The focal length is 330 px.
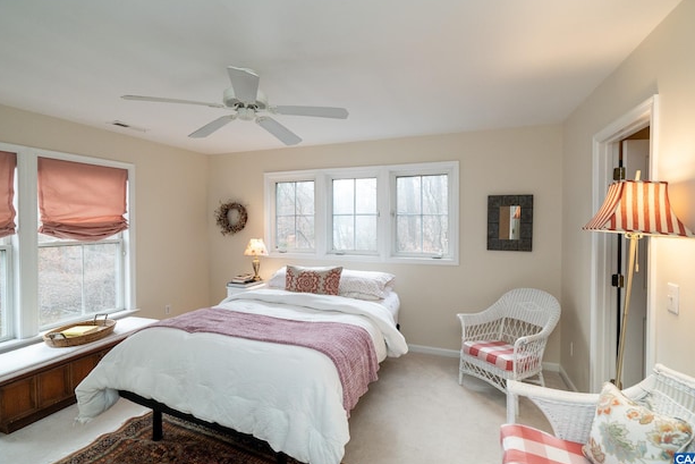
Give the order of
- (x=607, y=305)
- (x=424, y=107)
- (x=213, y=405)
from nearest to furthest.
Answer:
(x=213, y=405) → (x=607, y=305) → (x=424, y=107)

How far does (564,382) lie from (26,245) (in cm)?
495

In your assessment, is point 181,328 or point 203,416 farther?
point 181,328

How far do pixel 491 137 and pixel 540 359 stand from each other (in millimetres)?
2164

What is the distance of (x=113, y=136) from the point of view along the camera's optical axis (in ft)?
11.7

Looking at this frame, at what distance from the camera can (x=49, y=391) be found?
2569mm

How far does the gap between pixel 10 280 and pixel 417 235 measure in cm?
385

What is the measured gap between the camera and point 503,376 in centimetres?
262

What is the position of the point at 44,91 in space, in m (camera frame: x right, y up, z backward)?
(-2.24, 1.04, -2.45)

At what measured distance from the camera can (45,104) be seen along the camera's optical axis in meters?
2.74

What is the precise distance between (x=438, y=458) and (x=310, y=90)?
2.62 metres

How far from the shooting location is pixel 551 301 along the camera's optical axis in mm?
2914

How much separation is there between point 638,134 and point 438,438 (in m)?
2.50

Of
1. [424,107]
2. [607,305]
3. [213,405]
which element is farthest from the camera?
[424,107]

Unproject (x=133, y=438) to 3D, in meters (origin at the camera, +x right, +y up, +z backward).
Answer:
(-1.44, -1.39, -2.24)

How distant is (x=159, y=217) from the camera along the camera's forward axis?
4070mm

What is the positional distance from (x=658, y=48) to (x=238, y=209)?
4.25 m

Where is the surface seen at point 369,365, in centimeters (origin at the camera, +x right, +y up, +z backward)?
(16, -96, -237)

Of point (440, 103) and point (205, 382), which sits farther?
point (440, 103)

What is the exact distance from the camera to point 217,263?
4759 mm

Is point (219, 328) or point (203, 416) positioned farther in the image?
point (219, 328)

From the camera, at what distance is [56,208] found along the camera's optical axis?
3097 mm

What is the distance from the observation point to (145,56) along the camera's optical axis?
6.33 ft
